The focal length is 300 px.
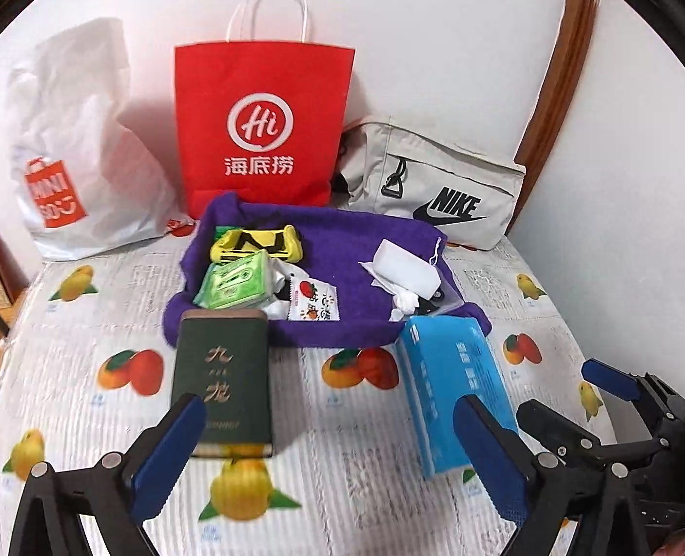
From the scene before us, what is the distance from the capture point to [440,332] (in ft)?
0.934

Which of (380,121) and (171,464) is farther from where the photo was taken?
(380,121)

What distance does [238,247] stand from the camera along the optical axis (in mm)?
358

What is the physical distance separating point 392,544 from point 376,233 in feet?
1.342

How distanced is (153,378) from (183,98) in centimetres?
33.5

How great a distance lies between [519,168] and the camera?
0.469 metres

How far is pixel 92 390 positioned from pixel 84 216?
0.213 metres

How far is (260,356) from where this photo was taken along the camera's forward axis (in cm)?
22.6

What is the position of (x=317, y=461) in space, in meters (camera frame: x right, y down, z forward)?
(-0.021, 0.160, 0.227)

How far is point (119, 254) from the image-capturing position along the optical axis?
346mm

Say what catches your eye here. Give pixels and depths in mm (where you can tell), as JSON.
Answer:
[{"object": "white block", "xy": [408, 267], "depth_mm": 362}, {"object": "grey Nike pouch", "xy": [437, 182], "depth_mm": 440}, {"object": "yellow-black sock", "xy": [256, 243]}, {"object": "dark green box", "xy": [222, 382], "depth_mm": 201}, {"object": "strawberry sachet", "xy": [314, 301], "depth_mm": 331}, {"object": "fruit-print tablecloth", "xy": [334, 460], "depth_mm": 231}]

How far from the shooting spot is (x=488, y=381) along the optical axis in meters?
0.252

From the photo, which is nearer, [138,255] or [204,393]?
[204,393]

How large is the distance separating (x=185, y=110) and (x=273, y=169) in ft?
0.513

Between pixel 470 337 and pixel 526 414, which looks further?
pixel 470 337

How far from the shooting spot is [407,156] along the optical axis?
425mm

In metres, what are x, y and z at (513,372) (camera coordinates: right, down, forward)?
(0.230, 0.119, 0.339)

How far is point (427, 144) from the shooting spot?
42.3cm
